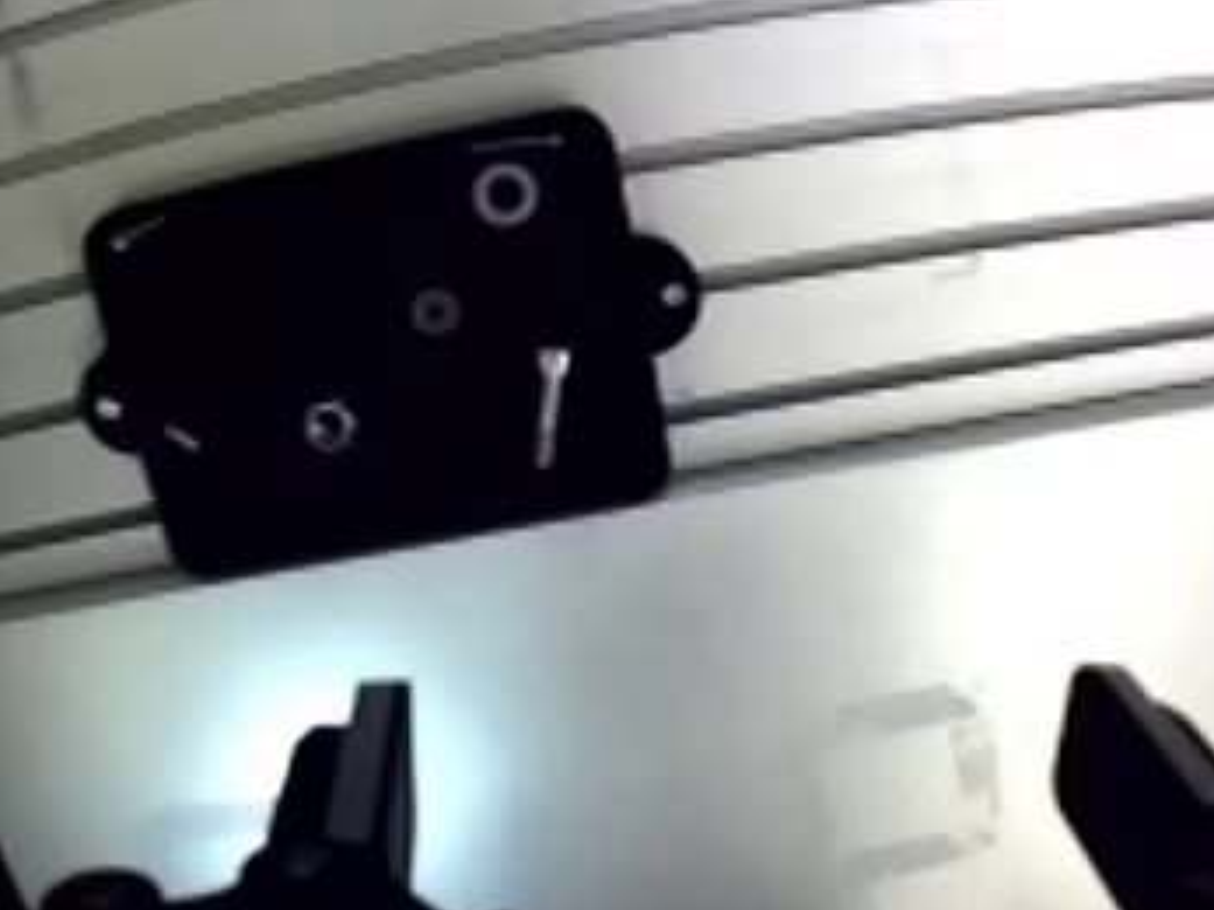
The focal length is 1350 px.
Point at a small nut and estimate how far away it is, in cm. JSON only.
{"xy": [330, 428], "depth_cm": 51.3}
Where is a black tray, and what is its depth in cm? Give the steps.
Position in the image: (243, 264)
Edge pixels: (77, 409), (702, 284)
Size in the image = sqrt((702 - 77)^2 + (409 - 284)^2) = 637 px
Physical size ≈ 24.5 cm
Depth = focal length * physical size / size in the image = 1350 * 24.5 / 637 = 51.9 cm
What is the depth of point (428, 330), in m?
0.498
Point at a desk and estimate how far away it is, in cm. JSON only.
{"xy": [1198, 547], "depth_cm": 52.5}
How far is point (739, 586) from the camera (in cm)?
53.6
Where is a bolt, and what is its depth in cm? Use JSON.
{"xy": [554, 400], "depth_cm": 50.4}
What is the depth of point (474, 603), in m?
0.541
